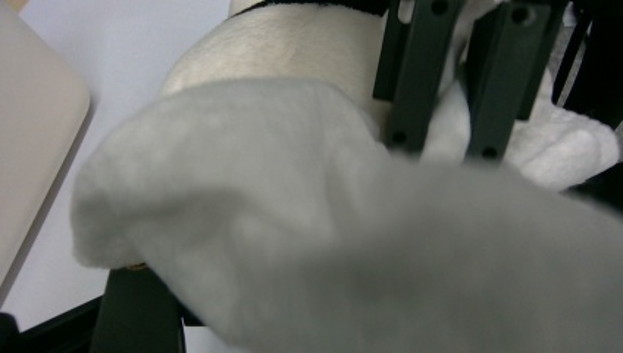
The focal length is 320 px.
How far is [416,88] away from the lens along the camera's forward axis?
6.9 cm

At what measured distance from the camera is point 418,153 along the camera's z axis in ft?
0.23

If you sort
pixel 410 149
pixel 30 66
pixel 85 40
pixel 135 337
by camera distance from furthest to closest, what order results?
pixel 85 40, pixel 30 66, pixel 410 149, pixel 135 337

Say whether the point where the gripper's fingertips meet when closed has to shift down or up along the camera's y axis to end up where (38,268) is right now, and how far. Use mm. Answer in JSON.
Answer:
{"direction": "down", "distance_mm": 54}

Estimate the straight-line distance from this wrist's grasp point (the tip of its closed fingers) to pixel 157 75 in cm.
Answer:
23.8

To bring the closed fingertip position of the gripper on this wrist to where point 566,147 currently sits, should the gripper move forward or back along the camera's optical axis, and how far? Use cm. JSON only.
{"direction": "back", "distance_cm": 2.9}

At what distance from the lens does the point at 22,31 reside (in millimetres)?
209

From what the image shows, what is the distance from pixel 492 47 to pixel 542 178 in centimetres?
4.0

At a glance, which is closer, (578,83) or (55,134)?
(55,134)

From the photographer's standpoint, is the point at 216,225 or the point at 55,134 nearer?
the point at 216,225

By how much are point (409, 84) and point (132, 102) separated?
0.27 metres

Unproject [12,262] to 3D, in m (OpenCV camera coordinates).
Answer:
(-0.198, 0.057, 0.210)

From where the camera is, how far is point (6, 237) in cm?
20.4

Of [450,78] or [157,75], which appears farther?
[157,75]

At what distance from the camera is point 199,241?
0.06 meters

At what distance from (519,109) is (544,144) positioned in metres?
0.02

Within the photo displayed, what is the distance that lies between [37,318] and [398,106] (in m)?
0.25

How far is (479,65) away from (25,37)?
0.902ft

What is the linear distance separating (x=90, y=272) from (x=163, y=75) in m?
0.17

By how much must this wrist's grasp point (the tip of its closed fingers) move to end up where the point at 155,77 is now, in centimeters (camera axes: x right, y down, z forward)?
(-14.6, -9.4, 16.3)

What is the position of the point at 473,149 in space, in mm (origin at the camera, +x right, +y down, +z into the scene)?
(34, -6, 67)

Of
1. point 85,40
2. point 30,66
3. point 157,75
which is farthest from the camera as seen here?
point 85,40

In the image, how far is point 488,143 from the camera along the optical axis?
0.07m

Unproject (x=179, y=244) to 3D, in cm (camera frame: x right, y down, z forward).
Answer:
(-2.3, 1.2, 5.6)

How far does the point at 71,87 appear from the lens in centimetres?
24.4

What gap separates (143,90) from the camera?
0.27m

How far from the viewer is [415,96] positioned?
7.0 centimetres
